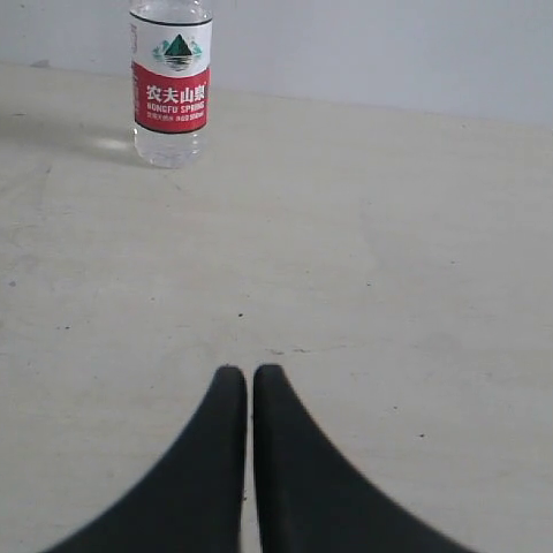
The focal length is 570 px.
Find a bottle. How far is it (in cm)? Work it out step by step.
Position in the image: (171, 29)
Edges: (133, 84), (209, 84)
Size in pixels = 209 - 133 = 76 px
Physical size ≈ 6.1 cm
Distance = focal length × physical size / size in pixels = 570 × 6.1 / 76 = 45.8 cm
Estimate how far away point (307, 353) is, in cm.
34.8
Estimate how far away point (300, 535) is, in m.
0.062
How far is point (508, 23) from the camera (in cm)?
58.4
